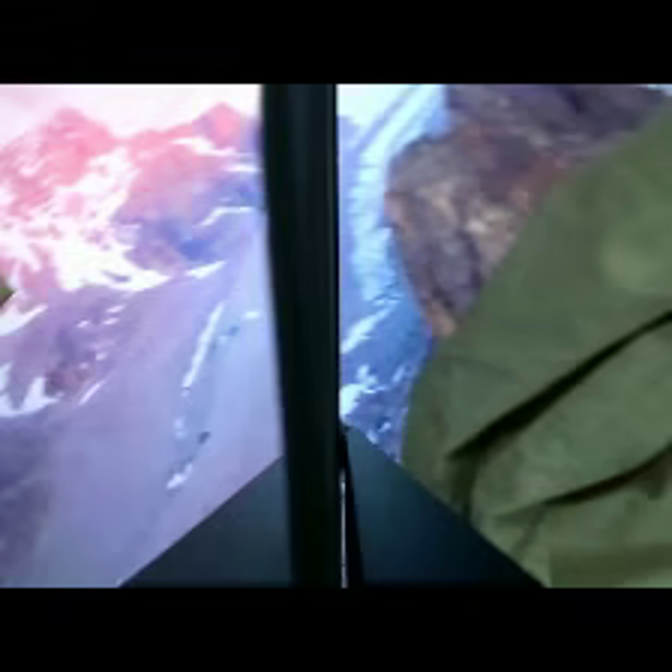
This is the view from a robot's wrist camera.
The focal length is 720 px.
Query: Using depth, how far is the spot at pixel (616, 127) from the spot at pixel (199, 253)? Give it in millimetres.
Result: 258 millimetres
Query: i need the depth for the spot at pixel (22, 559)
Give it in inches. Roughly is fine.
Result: 18 inches
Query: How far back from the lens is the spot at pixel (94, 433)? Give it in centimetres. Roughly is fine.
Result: 45 centimetres
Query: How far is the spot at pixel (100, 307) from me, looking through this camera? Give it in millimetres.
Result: 448 millimetres
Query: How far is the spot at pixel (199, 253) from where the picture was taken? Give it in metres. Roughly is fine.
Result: 0.44 metres
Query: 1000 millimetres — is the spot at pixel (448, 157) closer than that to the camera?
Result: Yes
